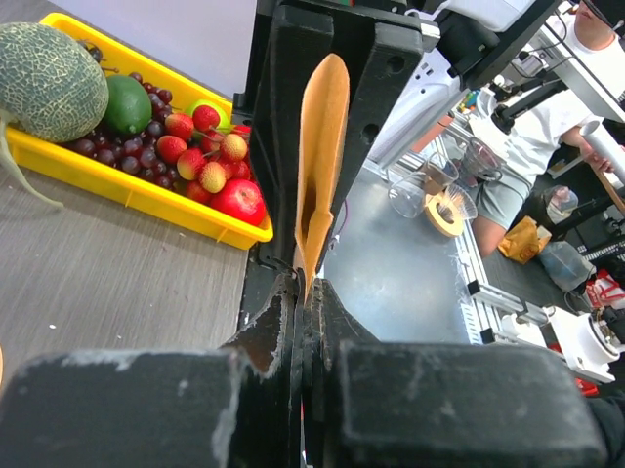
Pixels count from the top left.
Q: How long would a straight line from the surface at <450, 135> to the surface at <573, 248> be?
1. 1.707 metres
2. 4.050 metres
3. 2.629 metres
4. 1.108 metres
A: 3. 2.629 metres
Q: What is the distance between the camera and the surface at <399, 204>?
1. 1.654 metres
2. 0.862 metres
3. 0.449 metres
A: 2. 0.862 metres
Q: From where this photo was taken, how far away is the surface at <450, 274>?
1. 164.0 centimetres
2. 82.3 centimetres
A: 2. 82.3 centimetres
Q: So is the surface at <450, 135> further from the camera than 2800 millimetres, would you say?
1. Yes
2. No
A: 2. No
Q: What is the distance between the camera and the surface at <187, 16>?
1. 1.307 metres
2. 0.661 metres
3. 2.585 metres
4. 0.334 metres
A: 2. 0.661 metres
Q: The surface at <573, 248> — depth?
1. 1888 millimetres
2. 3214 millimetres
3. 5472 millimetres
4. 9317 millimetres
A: 2. 3214 millimetres
